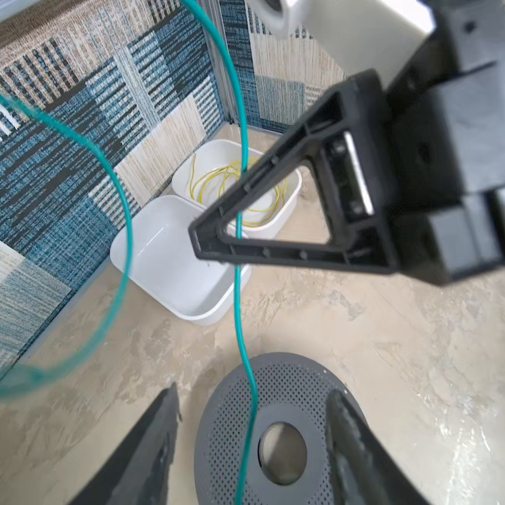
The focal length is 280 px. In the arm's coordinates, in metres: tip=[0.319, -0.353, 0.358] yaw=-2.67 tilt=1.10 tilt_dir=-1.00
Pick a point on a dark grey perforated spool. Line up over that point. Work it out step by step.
Dark grey perforated spool: at (294, 381)
Spot straight below the gripper: (296, 448)
Offset right in the picture ~ 0.006 m
Offset up in the picture ~ 0.062 m
Picture right, in the arm's axes = (cos(yaw), sin(yaw)) = (cos(-2.67), sin(-2.67)) = (-0.891, -0.454)
Picture up, in the arm's axes = (-sin(yaw), cos(yaw)) = (0.454, -0.891)
Move = offset right * picture right + offset up * picture up = 0.006 * (-0.891, -0.454) + 0.062 * (0.454, -0.891) = (0.023, -0.058) m
New position = tip + move = (0.319, -0.353) + (0.023, -0.058) = (0.342, -0.411) m
Distance to move = sqrt(0.023**2 + (-0.058)**2) = 0.062 m
Lined up to begin with (within 0.02 m)? 0.062 >= 0.02, so no
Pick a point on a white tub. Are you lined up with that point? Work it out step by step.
White tub: at (190, 285)
Spot straight below the gripper: (296, 448)
Offset right in the picture ~ -0.169 m
Offset up in the picture ~ 0.232 m
Picture right, in the arm's axes = (cos(yaw), sin(yaw)) = (cos(-2.67), sin(-2.67)) = (-0.891, -0.454)
Picture up, in the arm's axes = (-sin(yaw), cos(yaw)) = (0.454, -0.891)
Move = offset right * picture right + offset up * picture up = -0.169 * (-0.891, -0.454) + 0.232 * (0.454, -0.891) = (0.256, -0.130) m
New position = tip + move = (0.319, -0.353) + (0.256, -0.130) = (0.575, -0.483) m
Distance to move = sqrt(0.256**2 + (-0.130)**2) = 0.287 m
Lined up (within 0.02 m)? 0.287 >= 0.02, so no
